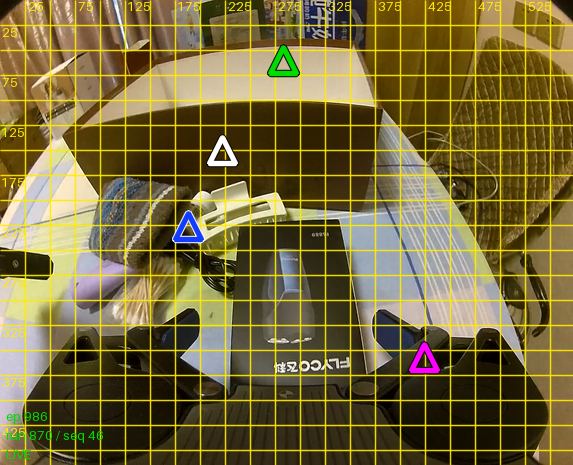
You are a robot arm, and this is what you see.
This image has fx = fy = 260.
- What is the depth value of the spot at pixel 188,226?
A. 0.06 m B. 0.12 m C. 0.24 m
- C. 0.24 m
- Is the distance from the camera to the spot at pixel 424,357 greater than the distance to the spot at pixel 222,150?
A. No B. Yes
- A. No
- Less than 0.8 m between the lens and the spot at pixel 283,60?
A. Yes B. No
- A. Yes
